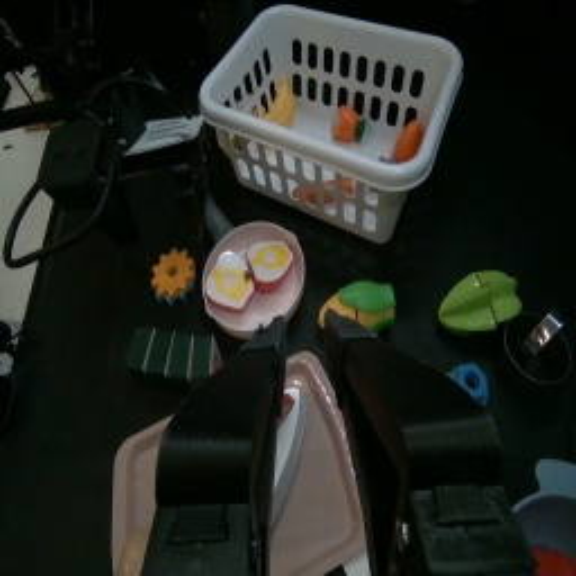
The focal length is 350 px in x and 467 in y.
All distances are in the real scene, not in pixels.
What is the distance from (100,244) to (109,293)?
7.6 cm

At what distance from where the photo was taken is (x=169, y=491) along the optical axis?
70 mm

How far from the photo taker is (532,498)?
0.27m

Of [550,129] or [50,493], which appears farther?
[550,129]

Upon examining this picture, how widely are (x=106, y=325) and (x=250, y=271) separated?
18.4 centimetres

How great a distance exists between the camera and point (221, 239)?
1.474ft

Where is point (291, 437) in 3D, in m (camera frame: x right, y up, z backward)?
(0.001, -0.104, -0.324)

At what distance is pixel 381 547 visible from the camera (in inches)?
3.86

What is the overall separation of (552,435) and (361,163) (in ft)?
0.88

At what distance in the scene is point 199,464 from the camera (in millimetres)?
70

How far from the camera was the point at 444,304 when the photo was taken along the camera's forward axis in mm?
379

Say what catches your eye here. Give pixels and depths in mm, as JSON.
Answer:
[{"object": "gears", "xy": [174, 275], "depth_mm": 441}]

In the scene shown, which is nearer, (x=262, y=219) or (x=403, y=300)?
(x=403, y=300)

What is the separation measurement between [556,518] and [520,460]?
45 mm

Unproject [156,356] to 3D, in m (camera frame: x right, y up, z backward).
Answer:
(-0.136, -0.054, -0.358)

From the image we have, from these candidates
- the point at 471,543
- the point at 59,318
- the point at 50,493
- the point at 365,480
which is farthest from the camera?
the point at 59,318

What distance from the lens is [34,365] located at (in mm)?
409

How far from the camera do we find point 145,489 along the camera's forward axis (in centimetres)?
33.4
